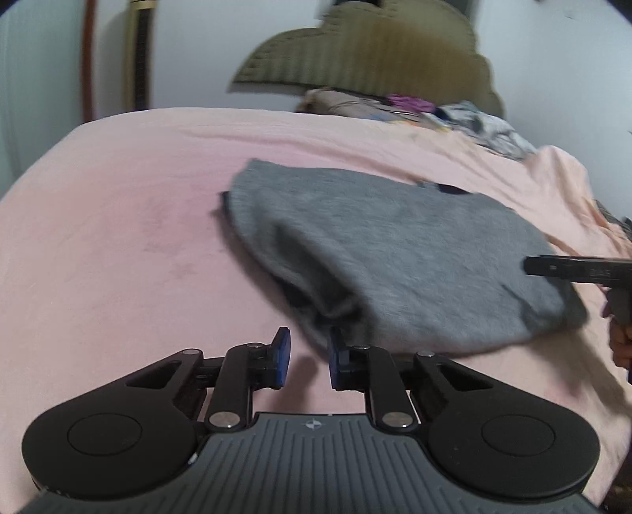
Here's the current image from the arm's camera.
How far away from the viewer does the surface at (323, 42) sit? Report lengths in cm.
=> The range from the camera to the surface at (323, 42) is 114 cm.
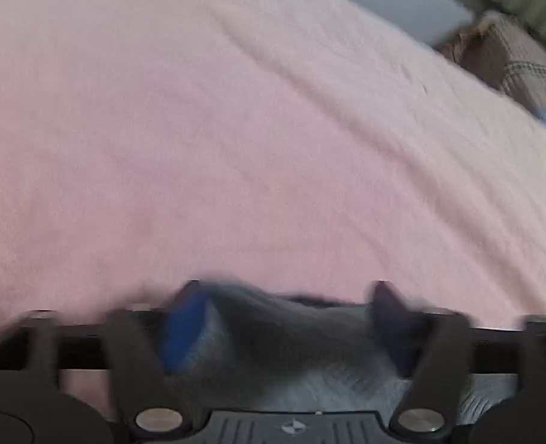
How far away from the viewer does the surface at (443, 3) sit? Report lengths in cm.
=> The range from the camera to the surface at (443, 3) is 114 cm.
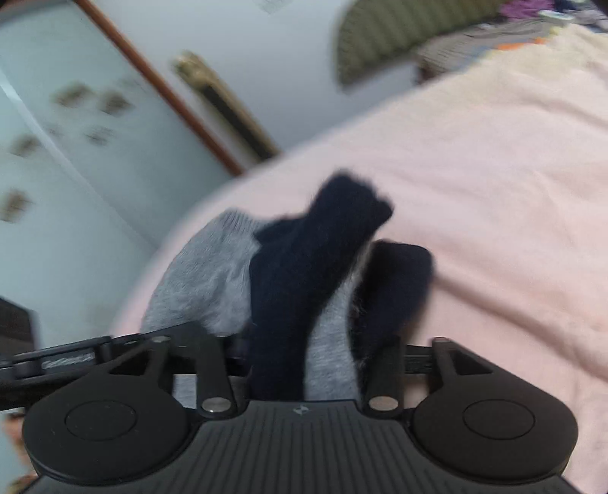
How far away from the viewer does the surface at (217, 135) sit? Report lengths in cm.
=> The range from the camera to the surface at (217, 135) is 139 cm.
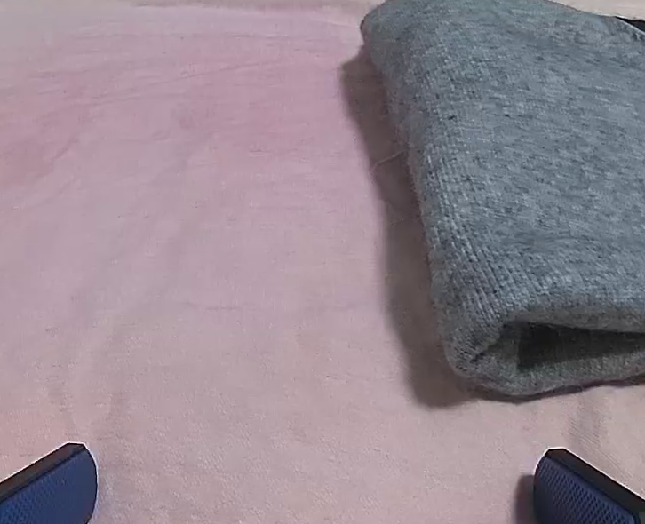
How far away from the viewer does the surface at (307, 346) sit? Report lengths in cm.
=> The range from the camera to the surface at (307, 346) is 18 cm.
